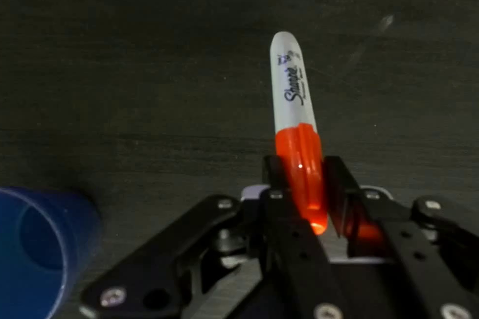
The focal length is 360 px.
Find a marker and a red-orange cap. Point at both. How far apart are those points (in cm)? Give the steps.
Marker: pixel (295, 118), depth ~ 17.8 cm
Red-orange cap: pixel (292, 148), depth ~ 16.8 cm
Gap across the image ~ 1.5 cm
Depth gap = 17.8 - 16.8 = 1.0 cm
Total distance = sqrt(gap across the image**2 + depth gap**2) = sqrt(1.5**2 + 1.0**2) = 1.8 cm
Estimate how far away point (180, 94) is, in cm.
25.2
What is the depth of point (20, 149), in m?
0.24
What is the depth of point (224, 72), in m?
0.26
